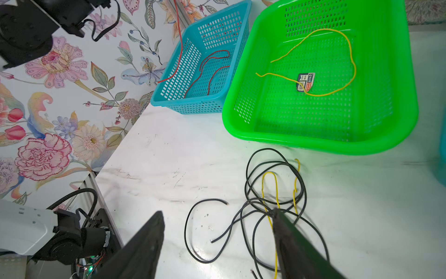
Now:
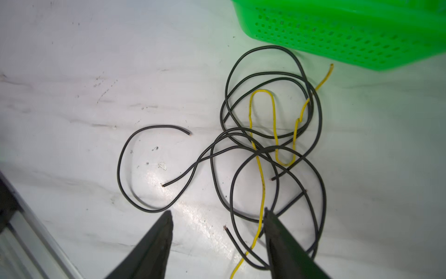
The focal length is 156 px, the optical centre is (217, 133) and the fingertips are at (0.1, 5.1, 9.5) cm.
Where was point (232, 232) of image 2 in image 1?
[256, 274]
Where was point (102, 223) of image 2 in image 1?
[172, 273]
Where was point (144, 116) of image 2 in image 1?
[200, 194]
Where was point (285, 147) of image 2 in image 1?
[288, 210]
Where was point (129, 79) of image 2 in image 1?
[192, 171]
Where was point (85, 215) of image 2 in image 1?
[163, 266]
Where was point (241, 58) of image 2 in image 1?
[253, 155]
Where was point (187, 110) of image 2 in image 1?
[224, 188]
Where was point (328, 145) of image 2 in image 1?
[319, 207]
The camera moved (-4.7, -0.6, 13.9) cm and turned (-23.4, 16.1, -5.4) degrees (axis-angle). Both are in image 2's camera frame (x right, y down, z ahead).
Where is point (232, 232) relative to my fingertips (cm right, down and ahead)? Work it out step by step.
Match in image 1: (256, 274)
Lens distortion: small, but non-square pixels can throw off triangulation
Depth by eye ≈ 18.8 cm
Right of the camera ≈ 1.7 cm
Down from the camera ≈ 11.0 cm
Offset = (right, down, depth) - fingertips = (1.7, 11.0, 18.8) - (0.1, 5.1, 9.5) = (1.6, 5.9, 9.3) cm
Between the fingers? no
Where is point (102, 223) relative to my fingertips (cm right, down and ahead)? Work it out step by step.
Match in image 1: (172, 273)
Lens distortion: small, but non-square pixels can throw off triangulation
Depth by eye ≈ 21.8 cm
Right of the camera ≈ -16.1 cm
Down from the camera ≈ 11.8 cm
Offset = (right, down, depth) - fingertips = (-16.1, 11.8, 21.8) - (0.1, 5.1, 9.5) = (-16.2, 6.7, 12.3) cm
Between the fingers? no
